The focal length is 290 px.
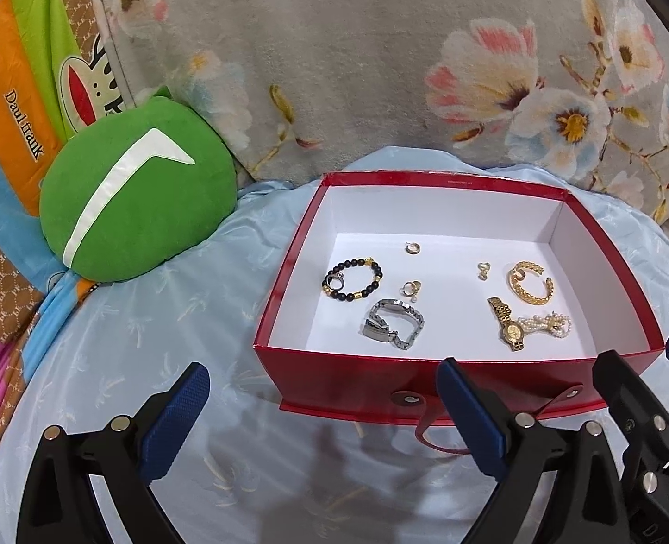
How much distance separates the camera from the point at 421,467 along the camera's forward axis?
165mm

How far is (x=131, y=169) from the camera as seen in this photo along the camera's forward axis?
0.326 meters

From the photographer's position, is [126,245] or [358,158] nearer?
[126,245]

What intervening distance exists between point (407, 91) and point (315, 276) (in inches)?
11.79

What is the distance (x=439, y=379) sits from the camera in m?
0.104

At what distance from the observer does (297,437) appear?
0.630 ft

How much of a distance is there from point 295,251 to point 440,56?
1.091ft

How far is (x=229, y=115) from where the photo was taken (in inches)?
15.43

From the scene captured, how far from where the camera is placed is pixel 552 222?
30.2 cm

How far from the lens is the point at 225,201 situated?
444mm

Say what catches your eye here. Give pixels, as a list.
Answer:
- cartoon-print cloth (24, 122)

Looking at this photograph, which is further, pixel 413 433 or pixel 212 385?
pixel 212 385

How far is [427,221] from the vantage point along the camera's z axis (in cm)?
34.8

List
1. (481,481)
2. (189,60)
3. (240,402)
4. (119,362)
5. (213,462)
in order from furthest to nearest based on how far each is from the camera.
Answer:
(189,60)
(119,362)
(240,402)
(213,462)
(481,481)

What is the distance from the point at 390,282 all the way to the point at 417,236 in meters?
0.092

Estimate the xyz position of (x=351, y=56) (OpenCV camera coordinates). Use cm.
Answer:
(2.7, -29.7, 31.1)

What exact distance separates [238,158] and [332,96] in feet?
0.655

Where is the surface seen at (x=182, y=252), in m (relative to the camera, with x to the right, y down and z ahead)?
(-0.239, -0.032, 0.403)
